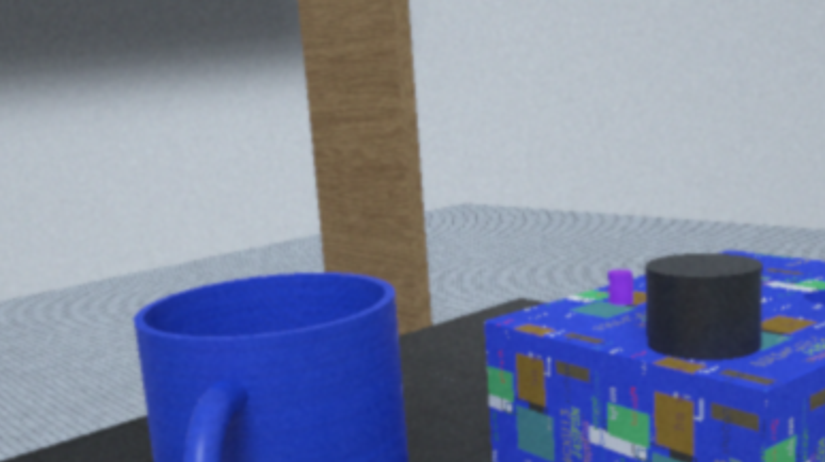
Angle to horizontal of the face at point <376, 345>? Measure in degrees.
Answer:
90
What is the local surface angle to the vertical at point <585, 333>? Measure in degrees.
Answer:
89
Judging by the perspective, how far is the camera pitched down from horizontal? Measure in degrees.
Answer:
10
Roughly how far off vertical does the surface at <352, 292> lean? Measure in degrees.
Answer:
0
